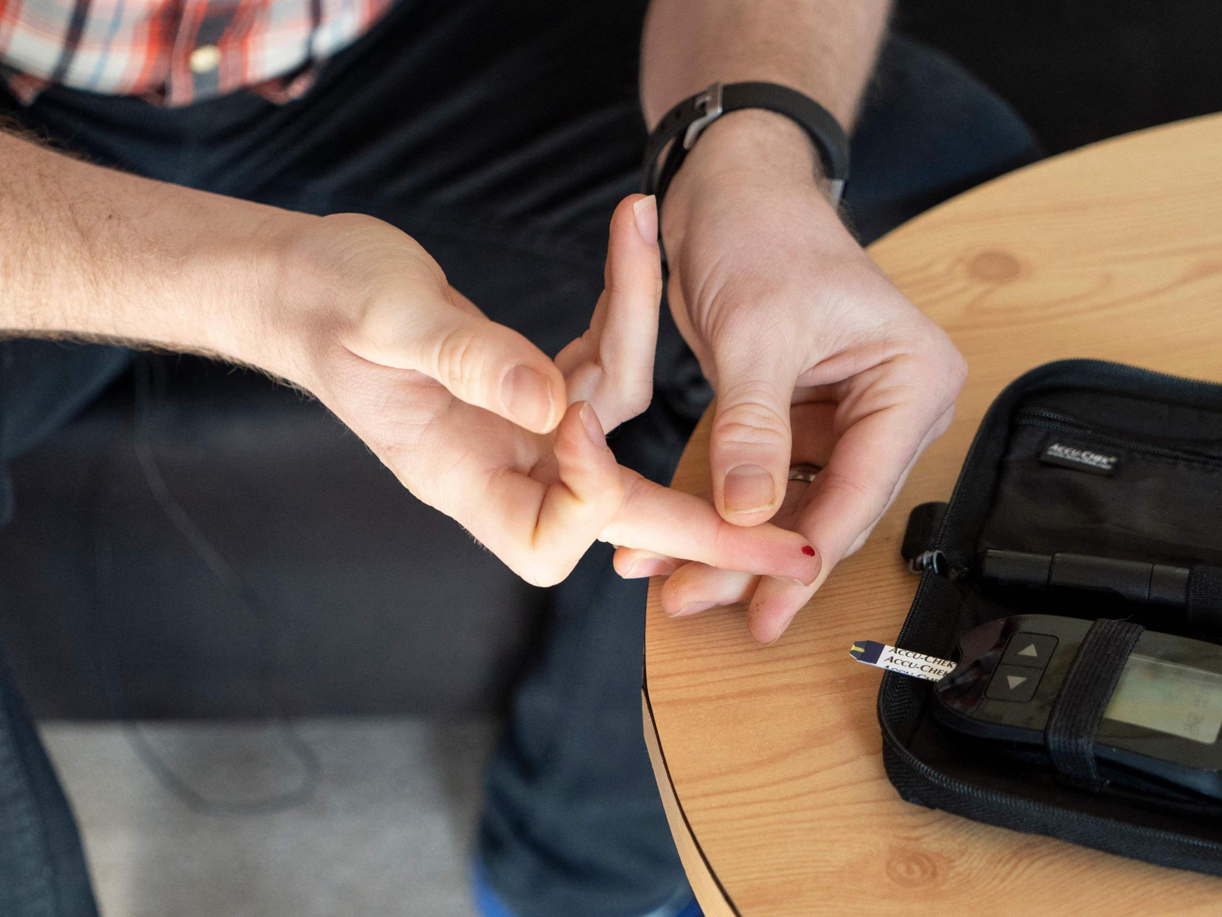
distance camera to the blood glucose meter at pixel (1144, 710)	30.4 cm.
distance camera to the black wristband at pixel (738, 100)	47.9 cm.
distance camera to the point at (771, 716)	34.6 cm.
